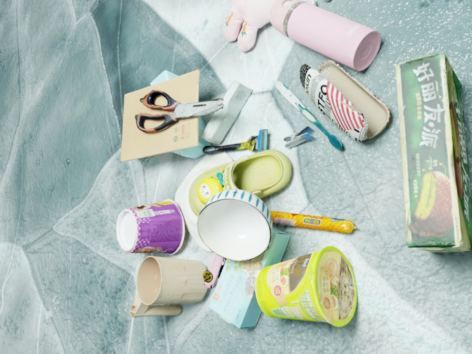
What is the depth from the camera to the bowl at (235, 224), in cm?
70.6
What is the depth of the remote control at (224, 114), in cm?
84.9
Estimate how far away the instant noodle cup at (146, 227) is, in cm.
87.1
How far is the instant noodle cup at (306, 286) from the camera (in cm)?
67.4
